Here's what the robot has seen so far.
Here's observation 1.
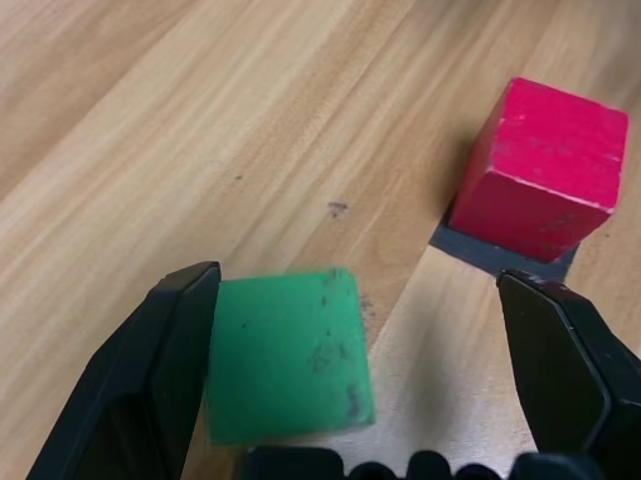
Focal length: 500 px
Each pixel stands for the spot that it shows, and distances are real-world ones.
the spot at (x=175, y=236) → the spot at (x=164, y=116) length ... 0.053 m.
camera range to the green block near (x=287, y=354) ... 0.122 m.
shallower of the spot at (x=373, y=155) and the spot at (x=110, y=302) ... The spot at (x=110, y=302).
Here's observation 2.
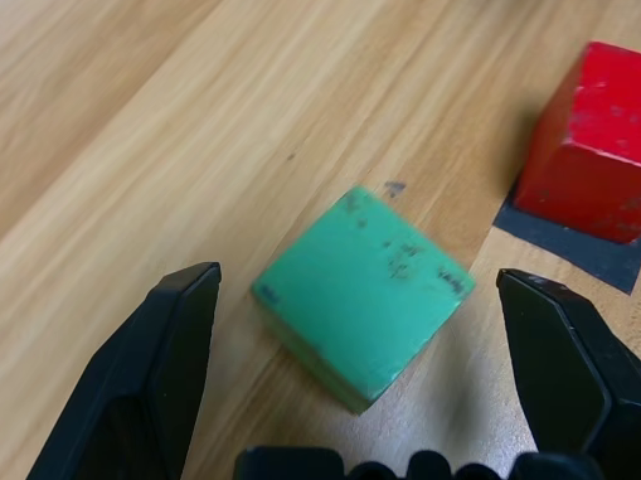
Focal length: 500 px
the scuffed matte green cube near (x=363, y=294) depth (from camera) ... 0.118 m.
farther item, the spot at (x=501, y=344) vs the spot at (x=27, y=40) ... The spot at (x=27, y=40).
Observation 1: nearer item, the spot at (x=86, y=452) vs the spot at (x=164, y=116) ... The spot at (x=86, y=452).
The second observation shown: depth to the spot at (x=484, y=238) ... 0.169 m.
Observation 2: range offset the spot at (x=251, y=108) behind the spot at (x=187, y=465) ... 0.051 m.
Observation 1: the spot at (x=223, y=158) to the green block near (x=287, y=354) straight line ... 0.096 m.
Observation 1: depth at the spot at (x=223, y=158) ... 0.192 m.
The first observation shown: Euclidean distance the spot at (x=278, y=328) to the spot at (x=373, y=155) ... 0.096 m.
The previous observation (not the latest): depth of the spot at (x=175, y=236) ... 0.177 m.
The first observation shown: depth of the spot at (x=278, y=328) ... 0.125 m.
